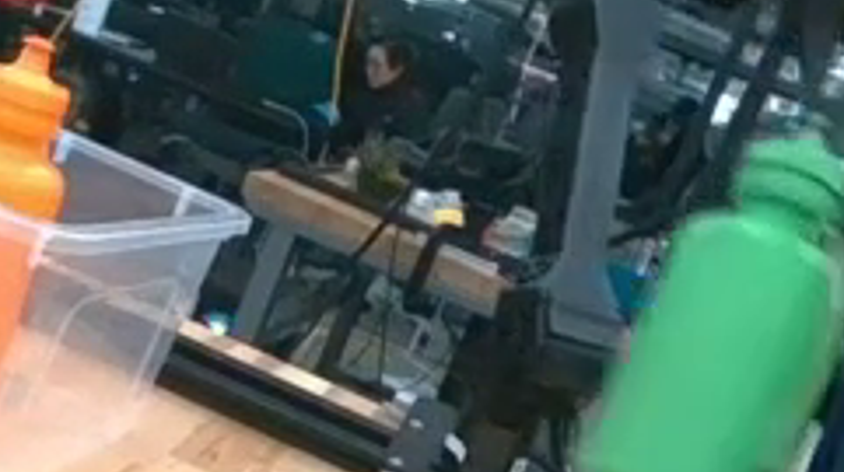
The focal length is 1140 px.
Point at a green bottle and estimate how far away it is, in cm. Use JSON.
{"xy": [754, 267], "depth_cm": 47.7}
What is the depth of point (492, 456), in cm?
76.6
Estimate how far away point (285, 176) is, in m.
2.142
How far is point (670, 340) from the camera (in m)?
0.488
